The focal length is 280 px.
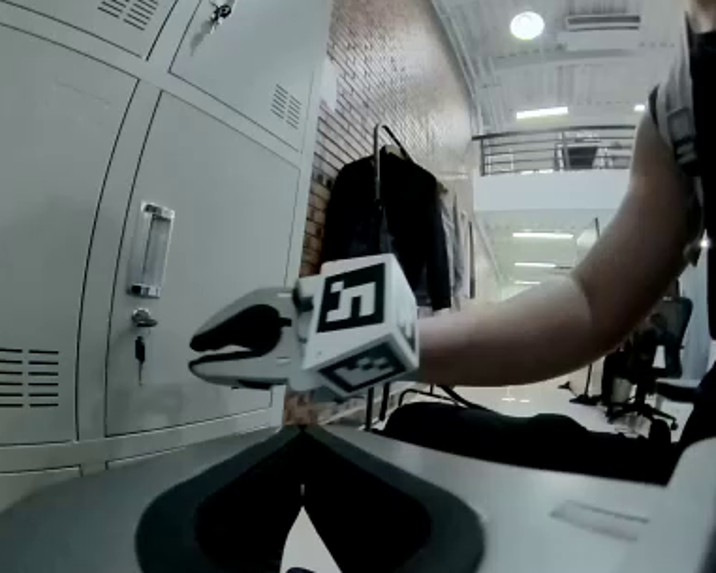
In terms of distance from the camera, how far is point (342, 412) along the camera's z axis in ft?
4.784

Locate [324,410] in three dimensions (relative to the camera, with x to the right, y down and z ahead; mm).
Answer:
(-156, 612, 1315)

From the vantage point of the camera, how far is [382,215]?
101.8 cm

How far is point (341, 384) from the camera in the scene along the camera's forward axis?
0.193 metres

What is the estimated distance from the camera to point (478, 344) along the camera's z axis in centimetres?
28.8

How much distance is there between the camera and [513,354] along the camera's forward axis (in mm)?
283

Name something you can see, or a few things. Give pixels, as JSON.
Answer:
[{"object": "black coat", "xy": [388, 222]}]

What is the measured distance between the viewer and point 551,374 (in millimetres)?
286

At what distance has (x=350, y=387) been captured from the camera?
7.85 inches

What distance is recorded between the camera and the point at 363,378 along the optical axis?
19.3 cm

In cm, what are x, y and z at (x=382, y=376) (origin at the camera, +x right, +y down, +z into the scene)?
(1.8, 6.3, 19.5)
